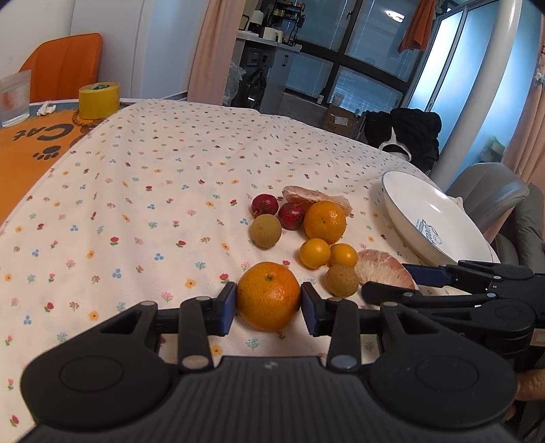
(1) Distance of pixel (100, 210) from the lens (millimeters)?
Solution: 176 mm
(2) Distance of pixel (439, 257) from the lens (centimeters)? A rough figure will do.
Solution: 22 cm
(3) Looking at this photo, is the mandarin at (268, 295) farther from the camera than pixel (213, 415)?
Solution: Yes
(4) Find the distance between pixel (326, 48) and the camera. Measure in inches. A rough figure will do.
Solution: 86 in
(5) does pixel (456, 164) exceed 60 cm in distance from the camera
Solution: Yes
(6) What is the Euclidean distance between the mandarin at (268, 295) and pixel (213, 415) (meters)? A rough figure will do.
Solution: 0.09 m
